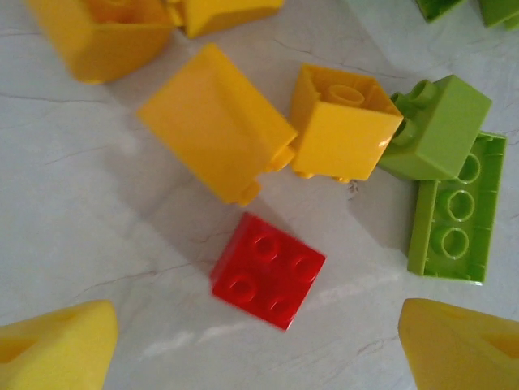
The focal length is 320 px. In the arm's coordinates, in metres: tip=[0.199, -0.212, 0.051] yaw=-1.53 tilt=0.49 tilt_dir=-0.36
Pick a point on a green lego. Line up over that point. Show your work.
Green lego: at (452, 227)
Going straight down, the gripper lands at: (247, 299)
Offset right in the image ≈ 0.090 m
Offset up in the image ≈ 0.021 m
Image right, in the arm's axes = (cos(yaw), sin(yaw)) = (cos(-1.53), sin(-1.53)) = (0.041, -0.999)
Image up, in the arm's axes = (-sin(yaw), cos(yaw)) = (0.999, 0.041)
Move = offset right × image right + offset up × image up = 0.090 × (0.041, -0.999) + 0.021 × (0.999, 0.041) = (0.025, -0.089) m
New position = tip + move = (0.199, -0.212) + (0.025, -0.089) = (0.224, -0.301) m
Length of the move = √(0.025² + (-0.089)²) = 0.092 m
Lined up already (within 0.02 m)? 0.092 ≥ 0.02, so no
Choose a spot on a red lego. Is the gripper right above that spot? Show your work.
Red lego: at (265, 271)
Going straight down, the gripper lands at: (247, 299)
Offset right in the image ≈ 0.006 m
Offset up in the image ≈ 0.010 m
Image right, in the arm's axes = (cos(yaw), sin(yaw)) = (cos(-1.53), sin(-1.53)) = (0.041, -0.999)
Image up, in the arm's axes = (-sin(yaw), cos(yaw)) = (0.999, 0.041)
Move = offset right × image right + offset up × image up = 0.006 × (0.041, -0.999) + 0.010 × (0.999, 0.041) = (0.010, -0.006) m
New position = tip + move = (0.199, -0.212) + (0.010, -0.006) = (0.209, -0.218) m
Length of the move = √(0.010² + (-0.006)²) = 0.012 m
Lined up (within 0.02 m)? 0.012 < 0.02, so yes
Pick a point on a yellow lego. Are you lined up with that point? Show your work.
Yellow lego: at (345, 118)
Going straight down, the gripper lands at: (247, 299)
Offset right in the image ≈ 0.032 m
Offset up in the image ≈ 0.061 m
Image right, in the arm's axes = (cos(yaw), sin(yaw)) = (cos(-1.53), sin(-1.53)) = (0.041, -0.999)
Image up, in the arm's axes = (-sin(yaw), cos(yaw)) = (0.999, 0.041)
Move = offset right × image right + offset up × image up = 0.032 × (0.041, -0.999) + 0.061 × (0.999, 0.041) = (0.062, -0.029) m
New position = tip + move = (0.199, -0.212) + (0.062, -0.029) = (0.261, -0.241) m
Length of the move = √(0.062² + (-0.029)²) = 0.068 m
Lined up (within 0.02 m)? 0.068 ≥ 0.02, so no
